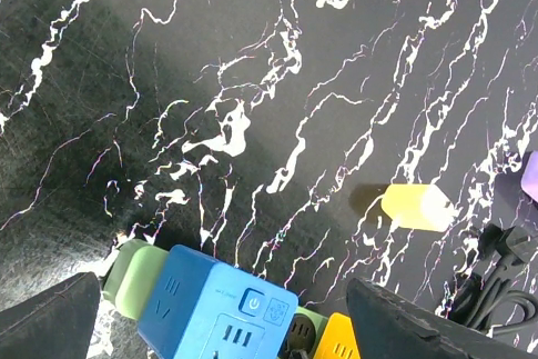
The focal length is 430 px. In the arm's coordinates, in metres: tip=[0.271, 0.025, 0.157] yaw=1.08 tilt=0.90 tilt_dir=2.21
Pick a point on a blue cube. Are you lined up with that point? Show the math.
Blue cube: at (213, 321)
Going straight down, the gripper lands at: (116, 244)
Error right in the image ≈ 0.026 m
Error up in the image ≈ -0.030 m
Image right, in the arm's axes = (cos(yaw), sin(yaw)) = (cos(1.08), sin(1.08)) = (0.471, 0.882)
Image up, in the arm's axes = (-sin(yaw), cos(yaw)) = (-0.882, 0.471)
Move = error right × image right + error up × image up = 0.026 × (0.471, 0.882) + (-0.030) × (-0.882, 0.471) = (0.039, 0.009) m
Goal = tip + move = (0.271, 0.025) + (0.039, 0.009) = (0.310, 0.034) m
Length of the move = √(0.039² + 0.009²) = 0.040 m
Lined up (within 0.02 m)? 0.040 ≥ 0.02, so no
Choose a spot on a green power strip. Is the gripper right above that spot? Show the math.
Green power strip: at (140, 261)
Going straight down, the gripper lands at: (116, 244)
Error right in the image ≈ 0.011 m
Error up in the image ≈ -0.010 m
Image right, in the arm's axes = (cos(yaw), sin(yaw)) = (cos(1.08), sin(1.08)) = (0.471, 0.882)
Image up, in the arm's axes = (-sin(yaw), cos(yaw)) = (-0.882, 0.471)
Move = error right × image right + error up × image up = 0.011 × (0.471, 0.882) + (-0.010) × (-0.882, 0.471) = (0.014, 0.005) m
Goal = tip + move = (0.271, 0.025) + (0.014, 0.005) = (0.285, 0.030) m
Length of the move = √(0.014² + 0.005²) = 0.015 m
Lined up (within 0.02 m)? 0.015 < 0.02, so yes
